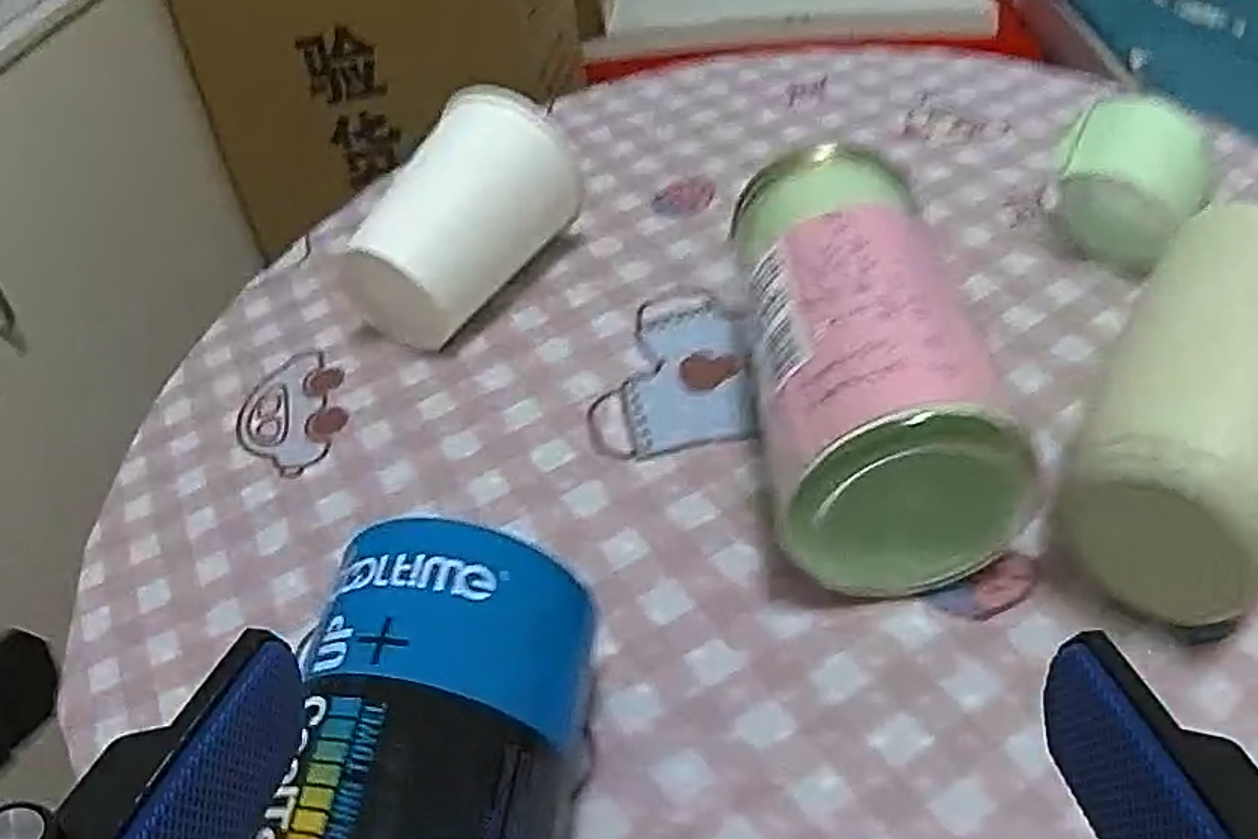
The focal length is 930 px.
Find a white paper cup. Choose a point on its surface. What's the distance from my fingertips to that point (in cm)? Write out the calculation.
Where the fingertips would meet: pixel (673, 636), depth: about 12.9 cm
White paper cup: pixel (487, 187), depth: about 34.3 cm
Ahead = object depth - fingertip depth = 34.3 - 12.9 = 21.4 cm
Right of the fingertips: about -6.9 cm
Down from the fingertips: about -11.0 cm
Total distance = sqrt(ahead^2 + right^2 + down^2) = sqrt(21.4^2 + (-6.9)^2 + (-11.0)^2) = 25.0 cm
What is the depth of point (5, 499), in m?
0.740
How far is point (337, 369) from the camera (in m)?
0.353
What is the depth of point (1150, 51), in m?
1.114
